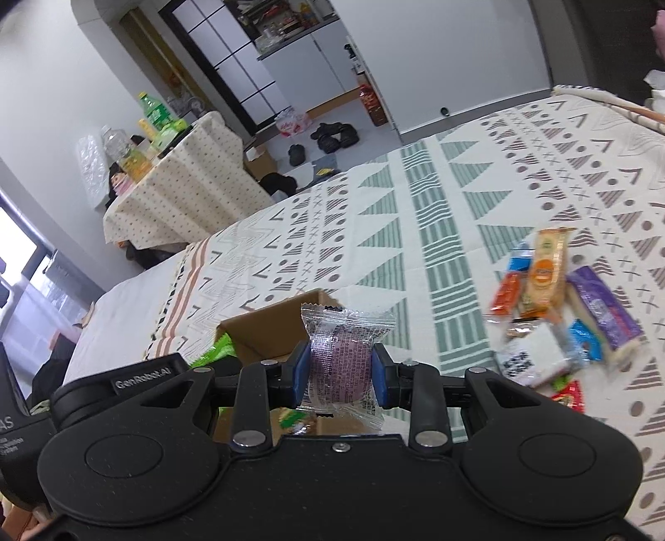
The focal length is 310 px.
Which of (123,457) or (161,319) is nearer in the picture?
(123,457)

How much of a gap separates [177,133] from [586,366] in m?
1.055

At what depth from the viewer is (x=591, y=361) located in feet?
0.670

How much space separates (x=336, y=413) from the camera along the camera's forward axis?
0.122m

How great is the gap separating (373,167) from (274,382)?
0.562 meters

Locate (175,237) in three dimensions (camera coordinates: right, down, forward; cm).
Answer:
(-54.2, -11.8, 90.4)

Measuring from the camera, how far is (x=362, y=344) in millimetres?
126

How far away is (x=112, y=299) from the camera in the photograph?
0.963 metres

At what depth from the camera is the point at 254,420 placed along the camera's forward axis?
63 mm

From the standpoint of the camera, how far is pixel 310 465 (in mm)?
50

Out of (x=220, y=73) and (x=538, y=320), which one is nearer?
(x=538, y=320)

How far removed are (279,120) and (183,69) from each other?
1.368 metres

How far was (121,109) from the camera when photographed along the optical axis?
1.205 metres

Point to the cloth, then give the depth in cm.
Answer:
[437, 217], 42.4 cm

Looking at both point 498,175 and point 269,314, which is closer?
point 269,314

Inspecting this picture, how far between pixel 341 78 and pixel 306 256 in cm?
228.1

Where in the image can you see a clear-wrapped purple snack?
(341, 354)

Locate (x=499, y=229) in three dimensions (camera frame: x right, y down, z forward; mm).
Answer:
(198, -55, 351)

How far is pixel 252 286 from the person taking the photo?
0.541 m
